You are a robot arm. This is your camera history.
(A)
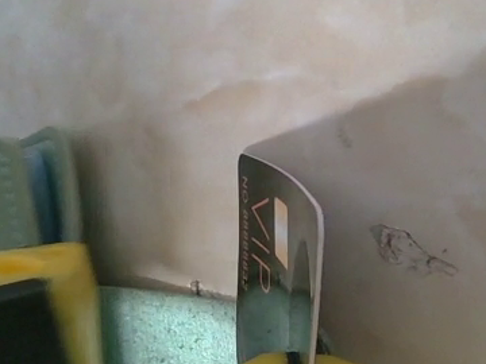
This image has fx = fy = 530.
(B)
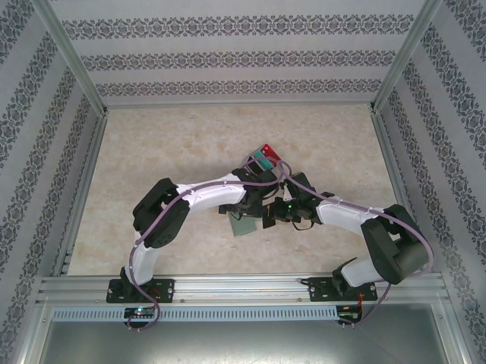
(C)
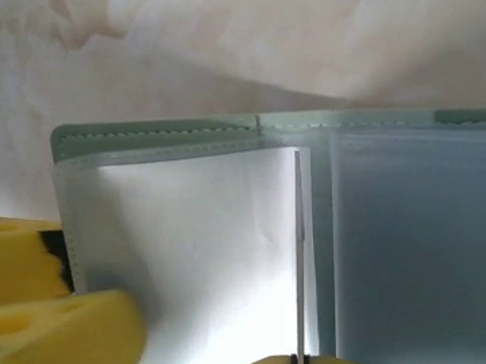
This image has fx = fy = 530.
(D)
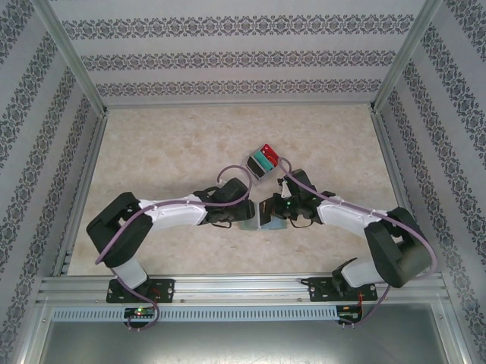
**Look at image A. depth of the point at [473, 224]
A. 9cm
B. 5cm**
A

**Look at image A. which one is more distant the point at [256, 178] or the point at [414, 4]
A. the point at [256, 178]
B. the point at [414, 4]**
A

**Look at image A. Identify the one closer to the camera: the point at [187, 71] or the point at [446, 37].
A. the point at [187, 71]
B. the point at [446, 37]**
B

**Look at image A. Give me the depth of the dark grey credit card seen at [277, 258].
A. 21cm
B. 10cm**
B

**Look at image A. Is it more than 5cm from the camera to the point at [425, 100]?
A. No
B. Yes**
B

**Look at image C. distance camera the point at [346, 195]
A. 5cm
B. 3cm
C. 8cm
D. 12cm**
D

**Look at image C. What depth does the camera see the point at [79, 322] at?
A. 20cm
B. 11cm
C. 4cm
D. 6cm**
B

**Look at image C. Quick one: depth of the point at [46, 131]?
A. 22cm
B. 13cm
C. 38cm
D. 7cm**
A

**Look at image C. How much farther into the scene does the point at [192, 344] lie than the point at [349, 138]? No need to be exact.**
2cm

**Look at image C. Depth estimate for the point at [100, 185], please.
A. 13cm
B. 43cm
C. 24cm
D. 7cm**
A

